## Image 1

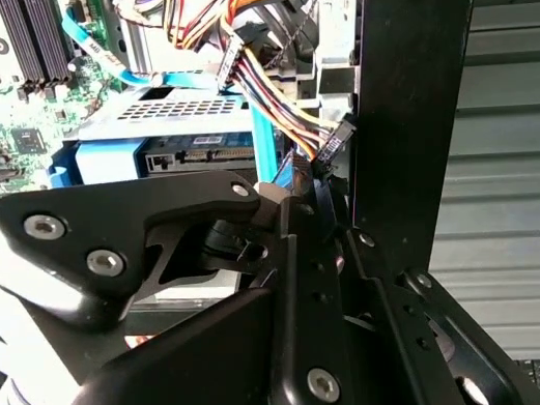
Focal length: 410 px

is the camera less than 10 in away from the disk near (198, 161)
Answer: yep
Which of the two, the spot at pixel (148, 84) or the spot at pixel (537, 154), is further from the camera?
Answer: the spot at pixel (537, 154)
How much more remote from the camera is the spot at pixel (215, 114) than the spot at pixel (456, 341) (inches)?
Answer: 3.6 in
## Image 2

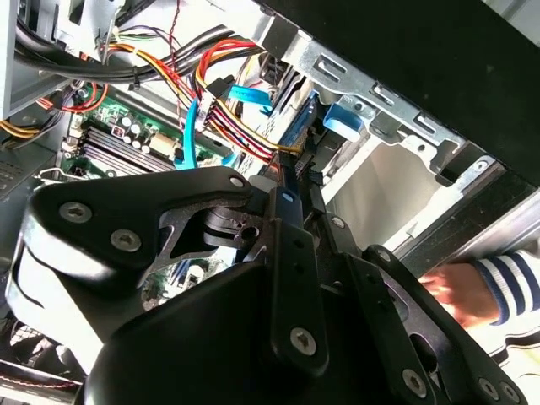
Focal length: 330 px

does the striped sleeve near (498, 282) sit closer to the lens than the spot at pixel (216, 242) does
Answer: nope
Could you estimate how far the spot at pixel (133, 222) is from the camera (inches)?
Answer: 3.0 in
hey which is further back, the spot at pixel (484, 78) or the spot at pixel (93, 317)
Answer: the spot at pixel (484, 78)
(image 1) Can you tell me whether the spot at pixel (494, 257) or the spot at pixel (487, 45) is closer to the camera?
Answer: the spot at pixel (487, 45)
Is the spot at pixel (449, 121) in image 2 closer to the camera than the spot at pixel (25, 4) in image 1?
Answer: yep
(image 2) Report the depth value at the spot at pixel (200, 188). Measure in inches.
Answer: 3.9 in
